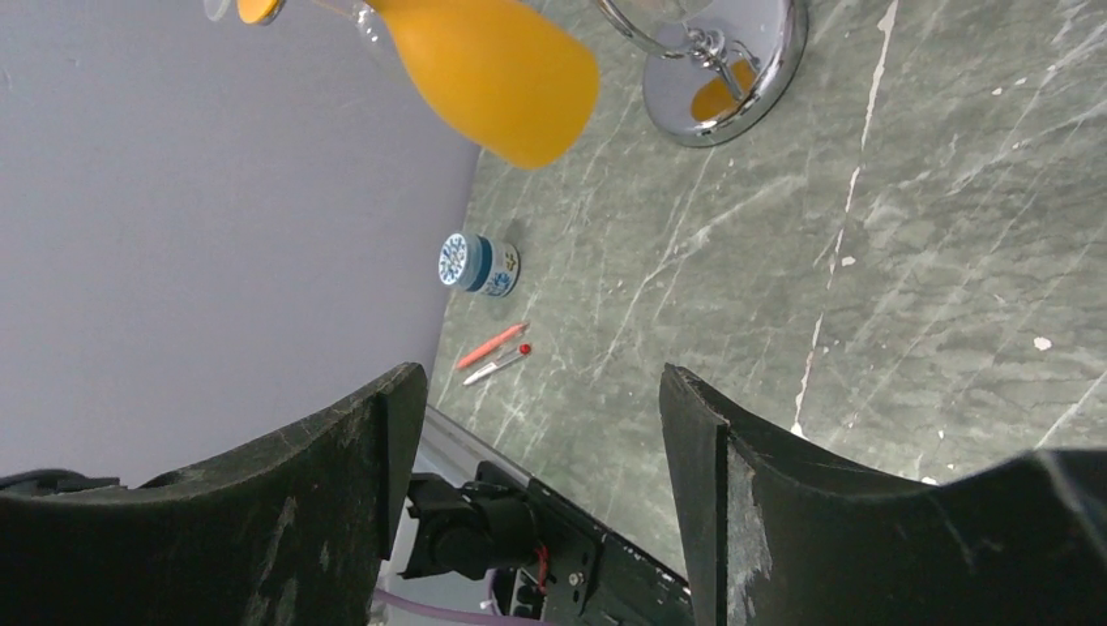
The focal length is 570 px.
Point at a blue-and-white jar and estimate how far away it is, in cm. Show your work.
Pixel: (478, 262)
Edges: (439, 255), (519, 273)
Size in pixels = sqrt((519 - 439)**2 + (273 - 255)**2) = 82 px
True size ~ 9.2 cm
Depth = focal length * true size / size in pixels = 570 * 9.2 / 82 = 64.0 cm
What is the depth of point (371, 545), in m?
0.108
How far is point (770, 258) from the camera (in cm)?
41.3
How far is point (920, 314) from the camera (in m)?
0.334
